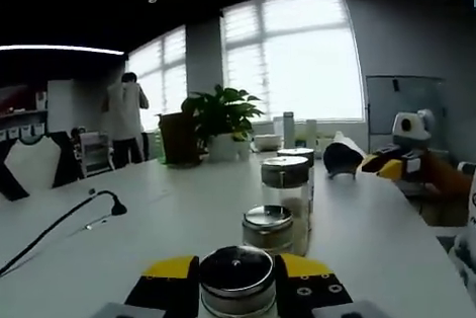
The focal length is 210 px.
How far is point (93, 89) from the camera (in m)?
4.236
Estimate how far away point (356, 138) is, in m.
2.126
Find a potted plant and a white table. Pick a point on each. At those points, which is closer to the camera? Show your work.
Potted plant: at (217, 114), depth ≈ 97.5 cm
White table: at (111, 266), depth ≈ 22.8 cm
Compare the depths: 22.8 < 97.5
Closer to the camera: white table
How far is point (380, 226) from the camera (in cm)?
27.8
